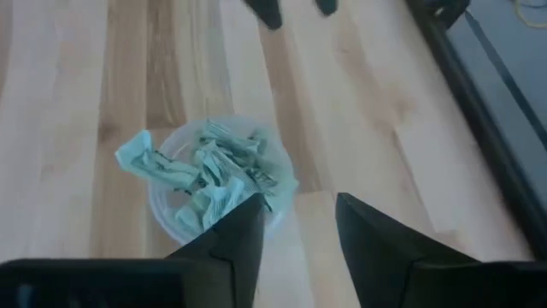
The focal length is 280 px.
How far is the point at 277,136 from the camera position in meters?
0.283

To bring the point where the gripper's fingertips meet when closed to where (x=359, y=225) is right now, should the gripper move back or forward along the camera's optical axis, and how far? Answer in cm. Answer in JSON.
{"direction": "back", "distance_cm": 2.6}

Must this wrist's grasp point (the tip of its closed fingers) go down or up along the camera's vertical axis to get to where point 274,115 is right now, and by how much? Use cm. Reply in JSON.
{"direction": "up", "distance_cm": 6.1}

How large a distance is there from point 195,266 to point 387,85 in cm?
34.1

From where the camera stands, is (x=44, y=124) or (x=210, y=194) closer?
(x=210, y=194)

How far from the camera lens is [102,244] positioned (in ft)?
0.731

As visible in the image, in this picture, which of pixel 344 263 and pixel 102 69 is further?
pixel 102 69

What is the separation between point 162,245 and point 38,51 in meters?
0.245

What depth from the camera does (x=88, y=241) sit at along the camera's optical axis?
22.2cm

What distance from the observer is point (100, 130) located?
10.26 inches

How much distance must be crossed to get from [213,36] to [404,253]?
1.069ft

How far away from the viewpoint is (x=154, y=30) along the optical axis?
0.317m

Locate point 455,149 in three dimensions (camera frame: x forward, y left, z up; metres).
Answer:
(0.307, -0.203, 0.007)

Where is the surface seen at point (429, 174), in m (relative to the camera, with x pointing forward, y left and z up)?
(0.290, -0.163, -0.019)

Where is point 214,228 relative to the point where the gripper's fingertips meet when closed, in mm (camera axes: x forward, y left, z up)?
(-36, 26, -1)

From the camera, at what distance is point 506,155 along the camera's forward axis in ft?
0.962

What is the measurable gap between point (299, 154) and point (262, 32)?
16.6cm

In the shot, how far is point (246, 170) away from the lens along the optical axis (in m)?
0.197

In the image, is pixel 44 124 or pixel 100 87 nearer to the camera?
pixel 44 124

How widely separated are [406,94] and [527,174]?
14.8 centimetres

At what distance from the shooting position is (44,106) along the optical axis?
263mm

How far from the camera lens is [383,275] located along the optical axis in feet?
0.228

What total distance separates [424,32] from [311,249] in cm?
32.9

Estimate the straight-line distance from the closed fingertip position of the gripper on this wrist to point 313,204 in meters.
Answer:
0.156

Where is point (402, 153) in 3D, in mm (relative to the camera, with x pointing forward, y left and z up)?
(295, -137, 2)

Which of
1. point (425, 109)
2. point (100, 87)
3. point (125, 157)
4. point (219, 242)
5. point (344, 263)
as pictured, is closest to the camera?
point (219, 242)

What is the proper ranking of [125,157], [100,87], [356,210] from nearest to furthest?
1. [356,210]
2. [125,157]
3. [100,87]
